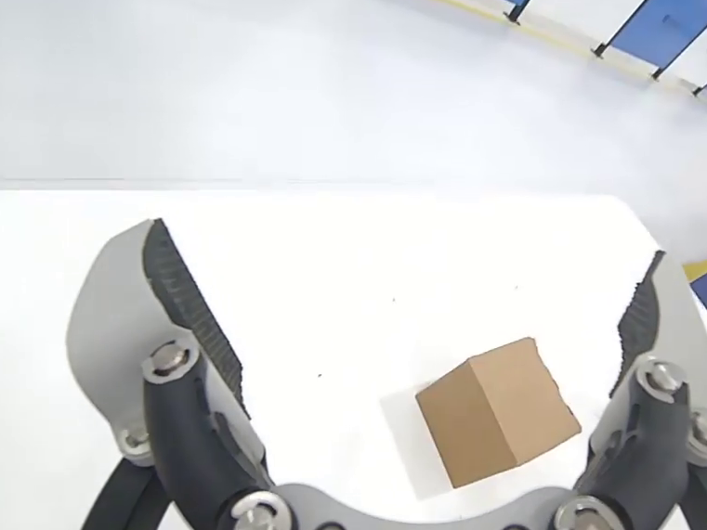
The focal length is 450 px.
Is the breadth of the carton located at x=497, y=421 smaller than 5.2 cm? No.
